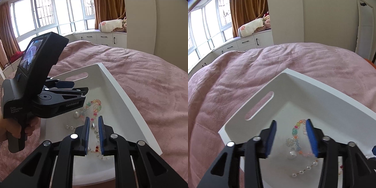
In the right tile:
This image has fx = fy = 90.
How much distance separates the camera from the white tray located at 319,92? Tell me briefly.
144 millimetres, roughly.
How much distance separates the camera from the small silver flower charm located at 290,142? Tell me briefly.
175 millimetres, roughly.
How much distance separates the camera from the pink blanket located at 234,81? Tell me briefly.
334 millimetres, roughly.
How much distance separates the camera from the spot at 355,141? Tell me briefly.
134 millimetres, roughly.
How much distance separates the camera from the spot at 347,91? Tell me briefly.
224 millimetres, roughly.
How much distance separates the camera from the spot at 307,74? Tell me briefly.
304 millimetres, roughly.
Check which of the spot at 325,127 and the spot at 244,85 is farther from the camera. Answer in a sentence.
That's the spot at 244,85.
